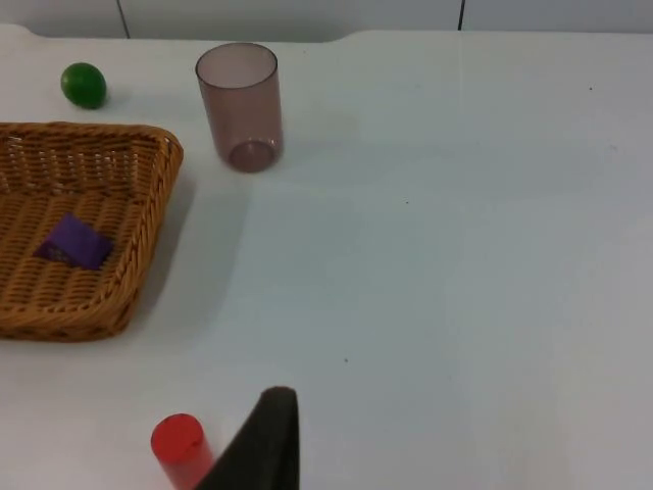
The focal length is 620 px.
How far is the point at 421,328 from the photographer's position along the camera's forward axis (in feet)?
1.51

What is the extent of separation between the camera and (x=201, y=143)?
613 mm

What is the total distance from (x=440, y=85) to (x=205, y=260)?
32.6 centimetres

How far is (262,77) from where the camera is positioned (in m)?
0.55

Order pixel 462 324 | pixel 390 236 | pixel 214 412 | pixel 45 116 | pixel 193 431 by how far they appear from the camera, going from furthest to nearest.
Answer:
pixel 45 116, pixel 390 236, pixel 462 324, pixel 214 412, pixel 193 431

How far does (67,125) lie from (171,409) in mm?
271

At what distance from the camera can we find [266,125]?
541 millimetres

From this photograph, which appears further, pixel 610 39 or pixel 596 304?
pixel 610 39

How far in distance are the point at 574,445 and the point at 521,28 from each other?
52.2 cm

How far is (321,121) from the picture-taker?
0.63 m

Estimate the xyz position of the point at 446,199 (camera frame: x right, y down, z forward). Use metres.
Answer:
(0.107, -0.056, 0.548)

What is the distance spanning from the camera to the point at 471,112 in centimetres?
63.0

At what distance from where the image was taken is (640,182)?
1.822ft

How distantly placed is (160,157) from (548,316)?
327mm

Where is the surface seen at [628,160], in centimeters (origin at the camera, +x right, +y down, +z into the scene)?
(27.6, -9.3, 57.4)

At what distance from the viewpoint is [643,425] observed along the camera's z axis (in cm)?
40.6

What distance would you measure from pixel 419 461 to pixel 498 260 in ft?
0.60

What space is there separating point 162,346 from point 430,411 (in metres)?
0.20

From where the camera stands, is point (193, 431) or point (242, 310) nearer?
point (193, 431)

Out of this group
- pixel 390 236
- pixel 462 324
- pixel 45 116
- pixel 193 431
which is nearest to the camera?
pixel 193 431

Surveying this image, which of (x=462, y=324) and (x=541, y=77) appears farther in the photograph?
(x=541, y=77)

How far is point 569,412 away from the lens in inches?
16.27

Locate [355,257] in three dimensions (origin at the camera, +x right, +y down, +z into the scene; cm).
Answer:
(2.5, -0.4, 50.7)
